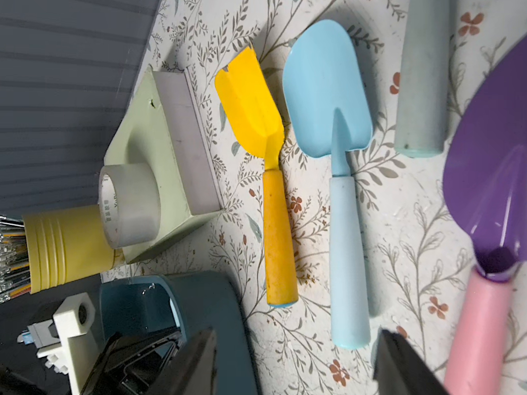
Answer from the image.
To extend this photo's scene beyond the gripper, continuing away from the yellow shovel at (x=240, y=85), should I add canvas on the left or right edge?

right

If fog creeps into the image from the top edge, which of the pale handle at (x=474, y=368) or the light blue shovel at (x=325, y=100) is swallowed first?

the light blue shovel

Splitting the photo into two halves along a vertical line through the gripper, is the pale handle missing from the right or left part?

left

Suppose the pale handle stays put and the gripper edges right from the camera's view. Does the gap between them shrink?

yes

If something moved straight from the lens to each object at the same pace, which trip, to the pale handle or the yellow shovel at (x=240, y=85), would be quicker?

the pale handle

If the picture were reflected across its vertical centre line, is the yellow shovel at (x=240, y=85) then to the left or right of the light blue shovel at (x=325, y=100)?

right

